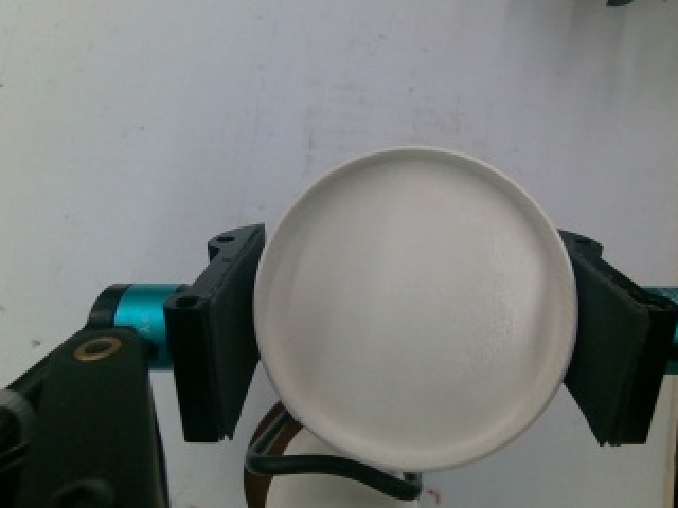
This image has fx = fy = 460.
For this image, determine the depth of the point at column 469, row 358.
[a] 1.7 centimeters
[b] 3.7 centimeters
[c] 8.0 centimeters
c
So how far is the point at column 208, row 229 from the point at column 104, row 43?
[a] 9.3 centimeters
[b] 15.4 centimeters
b
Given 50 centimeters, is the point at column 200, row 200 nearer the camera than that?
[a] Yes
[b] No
a
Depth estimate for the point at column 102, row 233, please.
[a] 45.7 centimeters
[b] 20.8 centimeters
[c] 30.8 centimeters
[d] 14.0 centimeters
c
